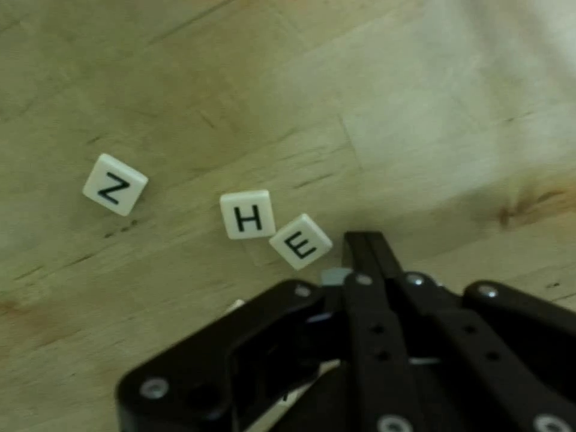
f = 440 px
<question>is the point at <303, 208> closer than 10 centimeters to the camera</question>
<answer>No</answer>
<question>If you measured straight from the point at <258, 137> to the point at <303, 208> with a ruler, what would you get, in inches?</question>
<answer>About 1.3 inches</answer>
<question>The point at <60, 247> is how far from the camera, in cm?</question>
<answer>About 18.3 centimeters</answer>
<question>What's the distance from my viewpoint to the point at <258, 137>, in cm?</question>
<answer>About 15.7 centimeters</answer>
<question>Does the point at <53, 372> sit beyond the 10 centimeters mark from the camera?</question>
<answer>Yes</answer>
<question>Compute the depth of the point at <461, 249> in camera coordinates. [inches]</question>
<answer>About 7.0 inches</answer>
